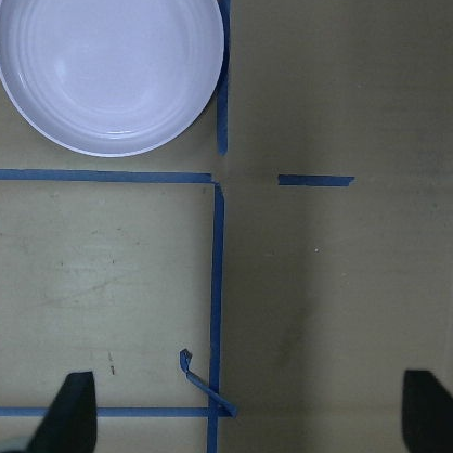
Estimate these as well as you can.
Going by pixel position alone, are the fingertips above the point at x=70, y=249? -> no
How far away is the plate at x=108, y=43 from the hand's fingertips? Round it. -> about 37 cm
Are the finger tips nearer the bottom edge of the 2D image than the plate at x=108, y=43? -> yes
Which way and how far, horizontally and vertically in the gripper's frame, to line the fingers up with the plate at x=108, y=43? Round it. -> left 11 cm and up 16 cm
